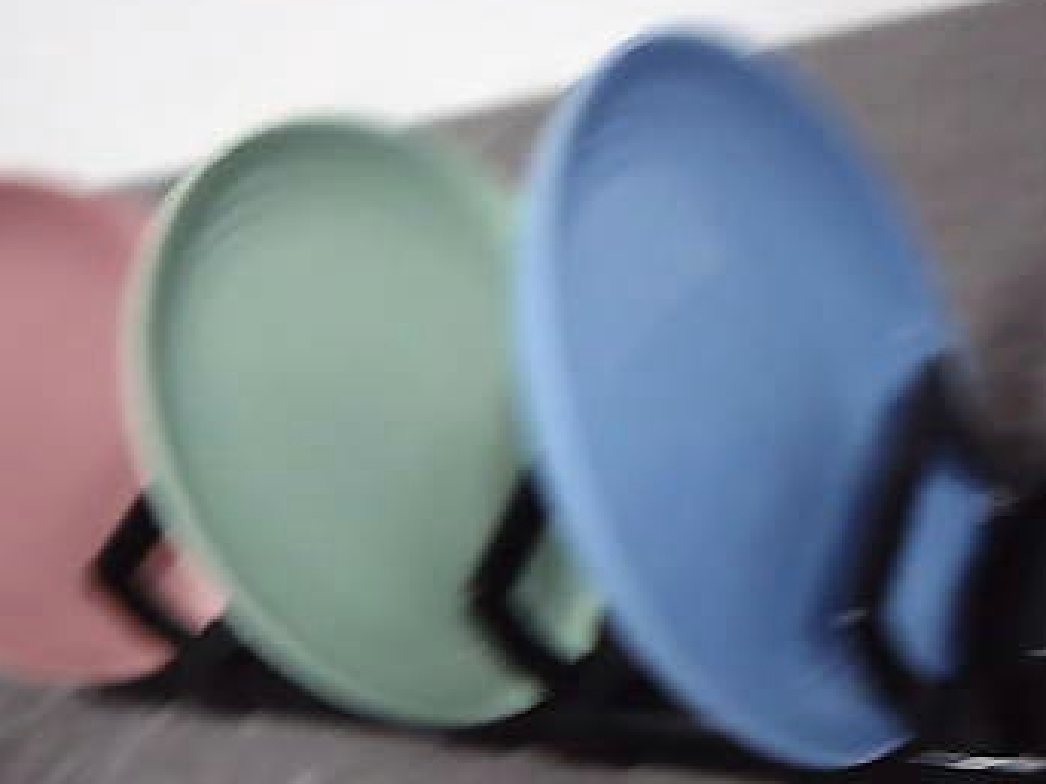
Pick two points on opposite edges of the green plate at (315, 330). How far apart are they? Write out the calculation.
Actual size ~ 18.1 cm
Edge pixels: (307, 124), (341, 706)
Apparent size = sqrt((341 - 307)**2 + (706 - 124)**2) = 583 px
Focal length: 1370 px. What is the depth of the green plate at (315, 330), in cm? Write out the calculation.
Distance = focal length * actual size / apparent size = 1370 * 18.1 / 583 = 42.5 cm
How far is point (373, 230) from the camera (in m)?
0.456
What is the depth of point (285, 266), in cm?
43.1
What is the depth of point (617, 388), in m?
0.350
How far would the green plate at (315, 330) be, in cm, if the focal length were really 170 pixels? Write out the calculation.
Distance = focal length * actual size / apparent size = 170 * 18.1 / 583 = 5.3 cm
